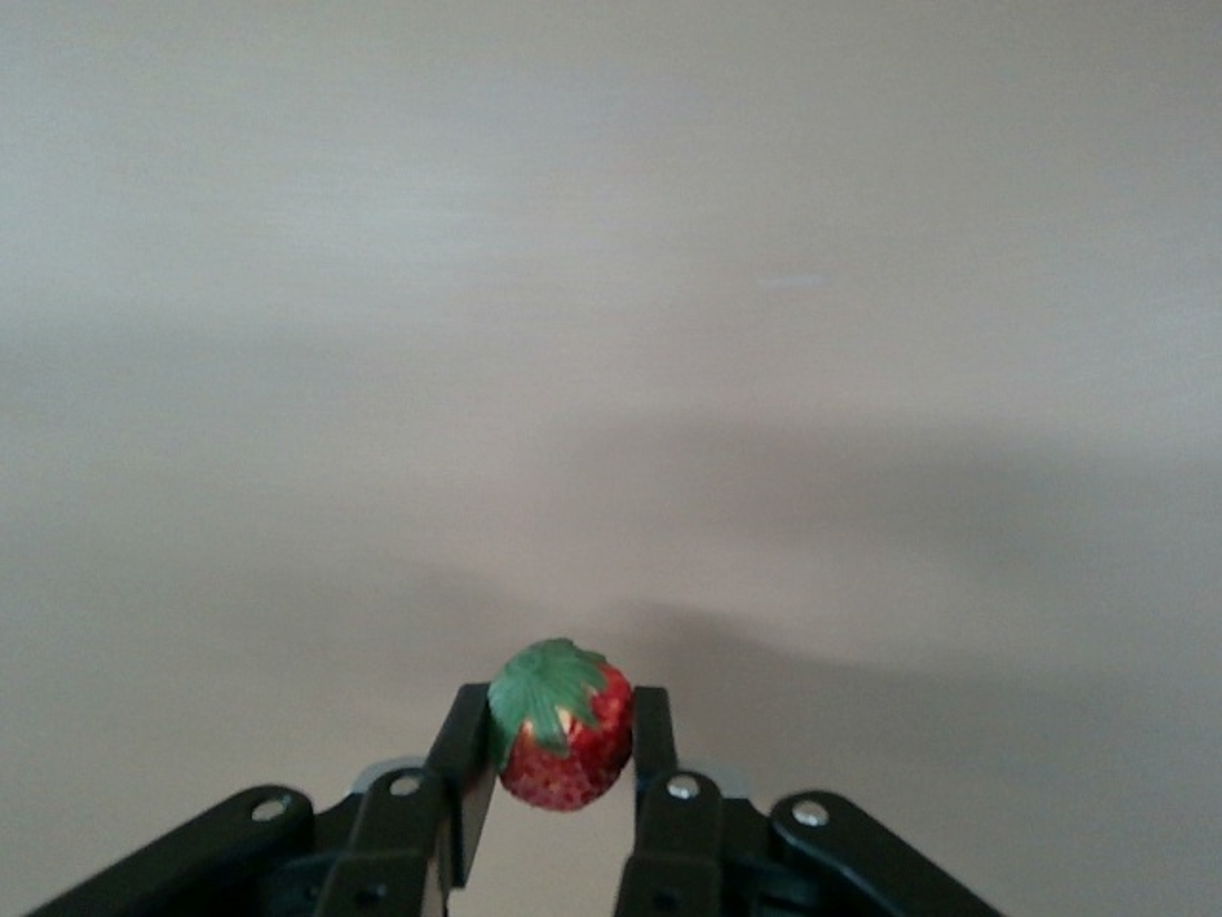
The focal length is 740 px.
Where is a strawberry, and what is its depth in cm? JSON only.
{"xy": [558, 698], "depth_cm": 14.2}
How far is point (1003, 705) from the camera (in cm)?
20.7
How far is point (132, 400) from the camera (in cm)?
22.7
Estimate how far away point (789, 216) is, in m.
0.194
